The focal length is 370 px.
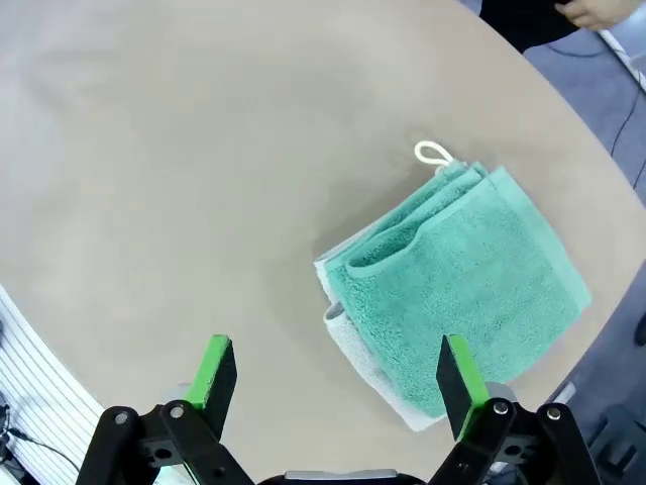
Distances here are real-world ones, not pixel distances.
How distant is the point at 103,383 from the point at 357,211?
0.336 metres

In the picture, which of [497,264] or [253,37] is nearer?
[497,264]

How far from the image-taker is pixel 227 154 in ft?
1.049

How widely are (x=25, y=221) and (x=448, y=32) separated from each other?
1.683 feet

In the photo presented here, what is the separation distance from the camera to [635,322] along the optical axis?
3.835 feet

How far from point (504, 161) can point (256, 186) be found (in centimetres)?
23.2

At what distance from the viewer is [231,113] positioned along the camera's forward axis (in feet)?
1.040

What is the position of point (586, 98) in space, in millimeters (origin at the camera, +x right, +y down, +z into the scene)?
(1043, -589, 1105)

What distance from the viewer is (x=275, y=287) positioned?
0.327 metres

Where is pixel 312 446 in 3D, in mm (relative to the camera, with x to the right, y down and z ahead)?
(-12, 204, 338)

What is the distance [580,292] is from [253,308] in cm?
29.4

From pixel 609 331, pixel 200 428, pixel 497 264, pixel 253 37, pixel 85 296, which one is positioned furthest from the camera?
pixel 609 331

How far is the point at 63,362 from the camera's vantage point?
0.343 meters

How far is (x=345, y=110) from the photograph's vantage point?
314mm

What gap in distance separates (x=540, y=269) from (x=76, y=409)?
52.4cm

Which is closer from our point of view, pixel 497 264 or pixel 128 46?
pixel 497 264

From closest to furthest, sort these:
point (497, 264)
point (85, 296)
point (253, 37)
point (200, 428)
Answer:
point (200, 428) → point (497, 264) → point (253, 37) → point (85, 296)

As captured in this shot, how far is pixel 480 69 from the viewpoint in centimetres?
30.7

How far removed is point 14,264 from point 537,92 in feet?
2.062

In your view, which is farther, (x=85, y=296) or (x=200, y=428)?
(x=85, y=296)

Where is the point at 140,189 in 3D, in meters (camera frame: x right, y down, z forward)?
(-0.179, -0.056, 0.325)

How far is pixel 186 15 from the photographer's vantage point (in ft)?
1.021

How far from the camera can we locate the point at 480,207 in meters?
0.273
